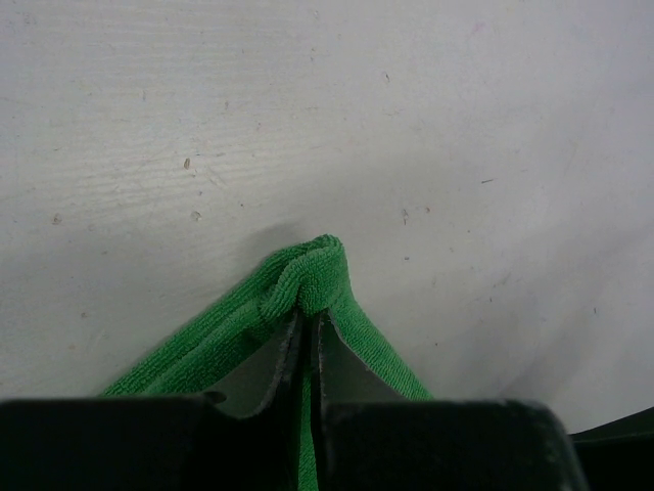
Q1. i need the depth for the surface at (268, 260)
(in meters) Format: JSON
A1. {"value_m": 0.156}

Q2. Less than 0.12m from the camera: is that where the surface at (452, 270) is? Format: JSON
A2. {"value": false}

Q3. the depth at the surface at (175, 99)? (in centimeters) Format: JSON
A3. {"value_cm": 13.9}

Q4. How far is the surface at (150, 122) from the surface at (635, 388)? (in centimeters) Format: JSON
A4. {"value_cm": 38.2}

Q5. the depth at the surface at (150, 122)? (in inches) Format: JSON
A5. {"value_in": 5.3}

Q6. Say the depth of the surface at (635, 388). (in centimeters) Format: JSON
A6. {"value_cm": 31.2}

